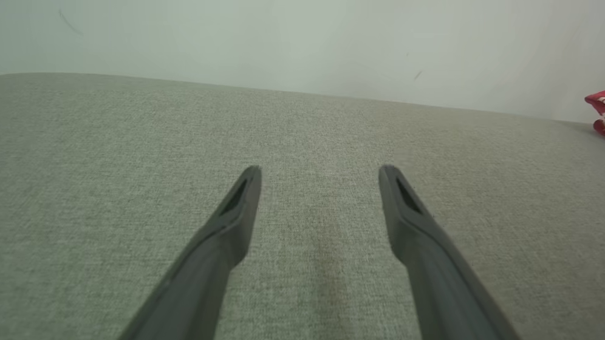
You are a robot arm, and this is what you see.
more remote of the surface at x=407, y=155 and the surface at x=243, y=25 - the surface at x=243, y=25
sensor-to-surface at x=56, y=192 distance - 6.5 inches
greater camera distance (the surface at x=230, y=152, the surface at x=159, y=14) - the surface at x=159, y=14
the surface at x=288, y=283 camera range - 5.4 inches
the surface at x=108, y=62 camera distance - 17.6 inches
